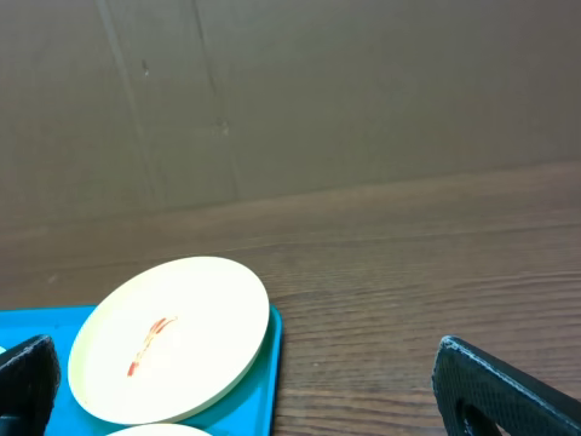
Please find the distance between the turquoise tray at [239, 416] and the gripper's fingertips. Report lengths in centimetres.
Approximately 22.3 cm.
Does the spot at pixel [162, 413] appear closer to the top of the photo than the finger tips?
No.
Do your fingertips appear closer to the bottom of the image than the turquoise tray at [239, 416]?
No.
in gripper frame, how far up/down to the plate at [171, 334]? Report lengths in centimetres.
Move the gripper 18.6 cm down.
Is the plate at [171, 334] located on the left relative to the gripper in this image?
Yes
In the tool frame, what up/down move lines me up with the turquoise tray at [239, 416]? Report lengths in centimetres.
Move the gripper 18.2 cm down.
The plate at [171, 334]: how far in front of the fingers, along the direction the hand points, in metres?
The plate at [171, 334]: 0.221 m.
